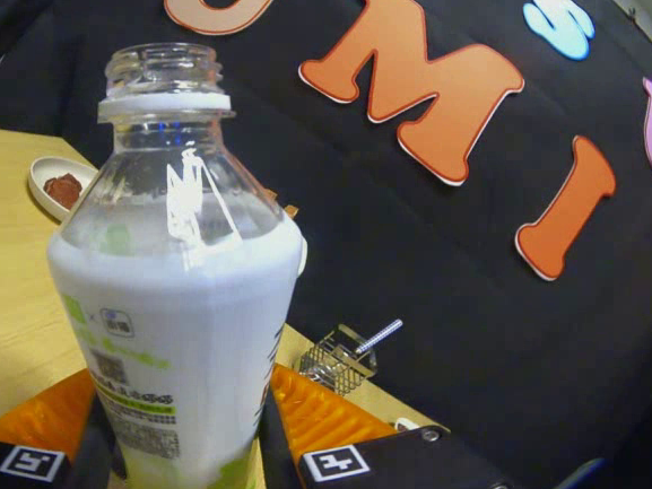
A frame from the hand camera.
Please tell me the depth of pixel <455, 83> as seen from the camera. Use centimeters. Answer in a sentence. Pixel <455, 83> has a depth from the camera of 55.6 centimeters.
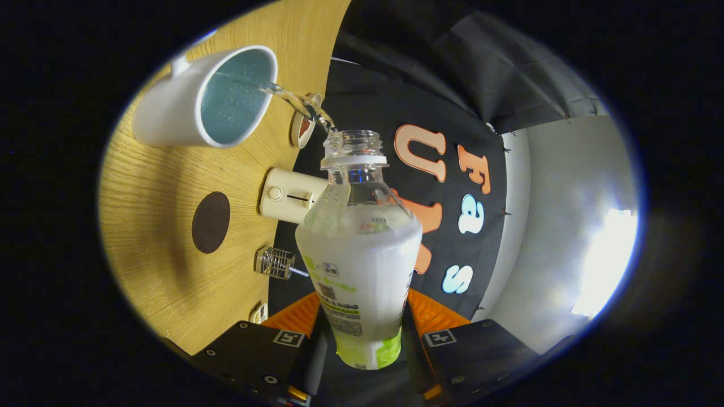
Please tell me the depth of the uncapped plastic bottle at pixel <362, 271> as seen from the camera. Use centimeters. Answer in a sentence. The uncapped plastic bottle at pixel <362, 271> has a depth from the camera of 7.2 centimeters.
